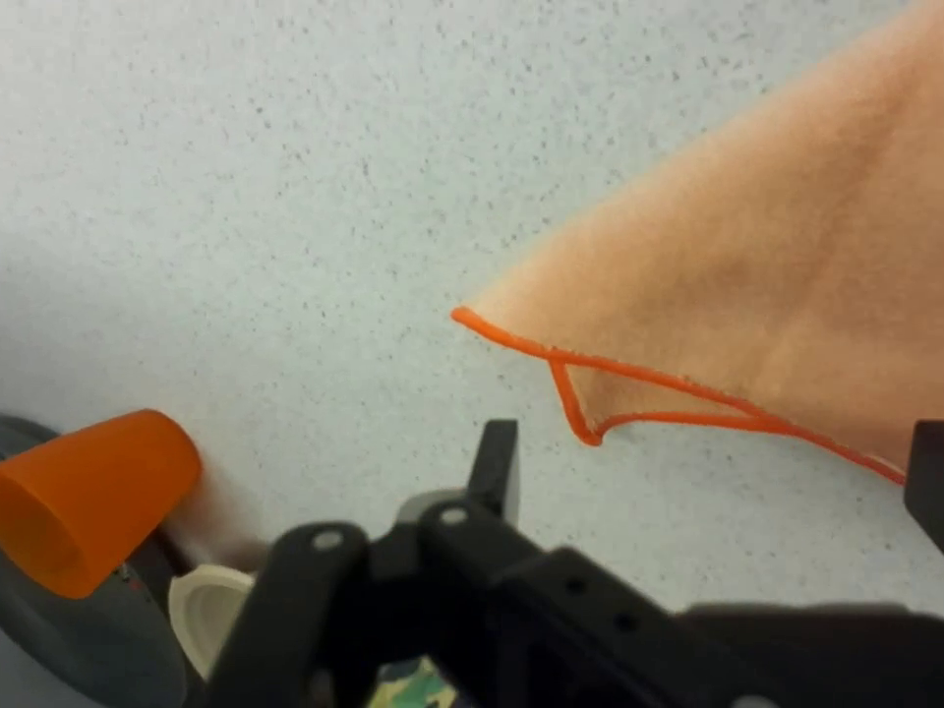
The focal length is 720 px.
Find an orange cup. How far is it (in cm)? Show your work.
Pixel: (85, 501)
Opposite edges: (46, 442), (143, 542)
Apparent size = √((143 - 46)² + (542 - 442)²) = 139 px
Real size ≈ 6.7 cm
Distance from the camera = focal length · real size / apparent size = 720 · 6.7 / 139 = 34.7 cm
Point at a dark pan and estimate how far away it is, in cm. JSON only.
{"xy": [64, 640], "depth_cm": 53.3}
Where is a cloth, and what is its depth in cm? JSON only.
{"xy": [822, 275], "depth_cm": 20.7}
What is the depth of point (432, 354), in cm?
29.9
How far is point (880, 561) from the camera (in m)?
0.26
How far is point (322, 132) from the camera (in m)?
0.27
